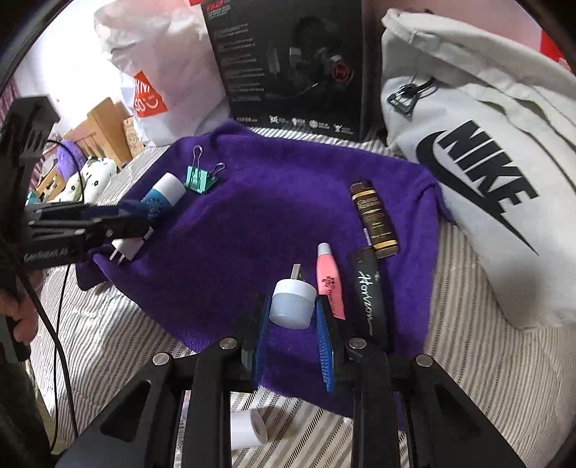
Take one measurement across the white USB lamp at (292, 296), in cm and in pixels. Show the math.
Actual size ≈ 2.3 cm
Edges: (273, 291), (315, 303)
Apparent size = √((315 − 273)² + (303 − 291)²) = 44 px
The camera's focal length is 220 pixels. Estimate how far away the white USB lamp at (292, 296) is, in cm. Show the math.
Distance = focal length × actual size / apparent size = 220 × 2.3 / 44 = 11.5 cm
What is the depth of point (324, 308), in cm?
10.2
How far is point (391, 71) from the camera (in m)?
0.172
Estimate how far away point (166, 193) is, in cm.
21.3
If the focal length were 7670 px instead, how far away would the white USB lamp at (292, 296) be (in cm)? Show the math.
Distance = focal length × actual size / apparent size = 7670 × 2.3 / 44 = 400.9 cm
